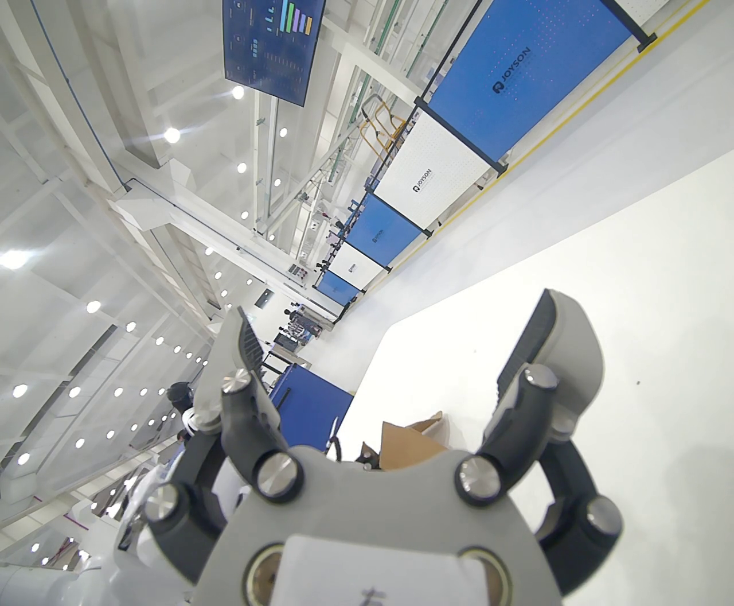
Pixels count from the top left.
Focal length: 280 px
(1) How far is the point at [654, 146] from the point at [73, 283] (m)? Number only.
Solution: 5.76
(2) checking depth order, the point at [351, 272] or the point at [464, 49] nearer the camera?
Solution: point at [464, 49]
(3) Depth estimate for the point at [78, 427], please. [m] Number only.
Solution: 4.28
